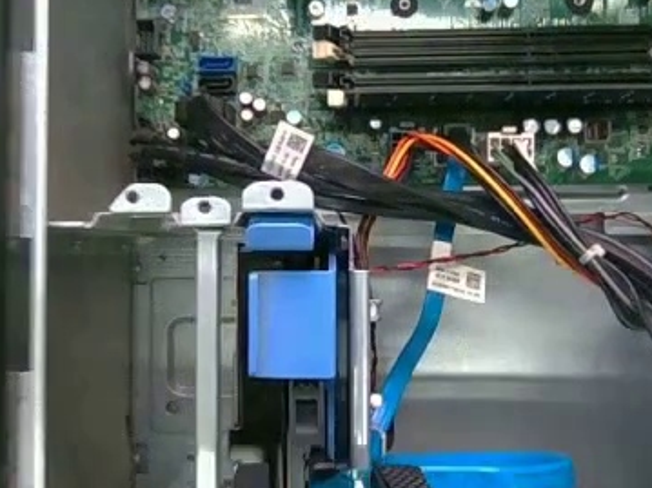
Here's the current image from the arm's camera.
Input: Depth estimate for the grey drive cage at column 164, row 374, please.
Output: 33.0cm.
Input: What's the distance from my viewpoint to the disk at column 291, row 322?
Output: 17.7cm.
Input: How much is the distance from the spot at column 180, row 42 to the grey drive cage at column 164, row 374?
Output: 15.2cm.
